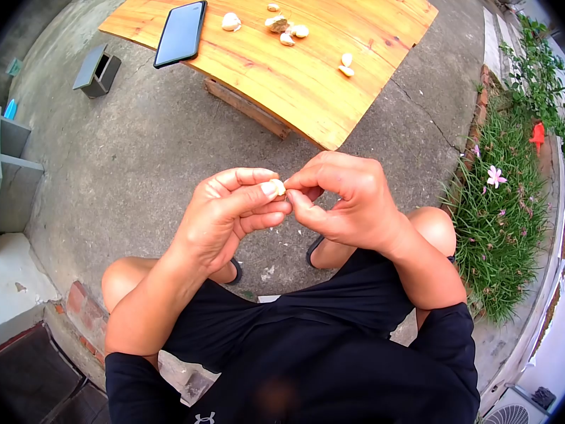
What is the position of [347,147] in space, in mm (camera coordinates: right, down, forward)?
(255, -254, 804)

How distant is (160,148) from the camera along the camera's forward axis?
741 millimetres

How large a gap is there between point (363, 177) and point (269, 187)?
9.9 centimetres

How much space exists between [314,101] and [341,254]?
46.0 cm

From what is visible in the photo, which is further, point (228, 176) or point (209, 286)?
point (209, 286)

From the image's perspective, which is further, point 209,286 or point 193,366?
point 193,366

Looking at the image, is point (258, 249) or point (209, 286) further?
point (258, 249)

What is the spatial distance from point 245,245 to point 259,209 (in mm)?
543

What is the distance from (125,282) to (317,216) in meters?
0.32

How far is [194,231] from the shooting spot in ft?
0.65

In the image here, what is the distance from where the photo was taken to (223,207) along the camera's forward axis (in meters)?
0.20

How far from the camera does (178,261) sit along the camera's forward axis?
205 mm

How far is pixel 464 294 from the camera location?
0.25m

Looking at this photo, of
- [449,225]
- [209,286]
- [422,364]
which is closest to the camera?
[422,364]

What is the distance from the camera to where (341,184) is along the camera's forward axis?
0.19 m

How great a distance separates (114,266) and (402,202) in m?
0.96

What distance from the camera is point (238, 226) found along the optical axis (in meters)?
0.26

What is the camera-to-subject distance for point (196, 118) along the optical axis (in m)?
0.76

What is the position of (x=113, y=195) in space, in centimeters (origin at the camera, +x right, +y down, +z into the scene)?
(-72.4, -7.5, 72.2)

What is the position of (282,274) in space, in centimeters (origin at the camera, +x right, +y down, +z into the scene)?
(0.1, 23.4, 78.6)

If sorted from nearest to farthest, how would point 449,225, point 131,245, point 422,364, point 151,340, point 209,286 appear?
point 422,364
point 151,340
point 449,225
point 209,286
point 131,245

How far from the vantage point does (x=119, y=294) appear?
0.26 metres

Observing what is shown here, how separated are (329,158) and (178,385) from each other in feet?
3.90
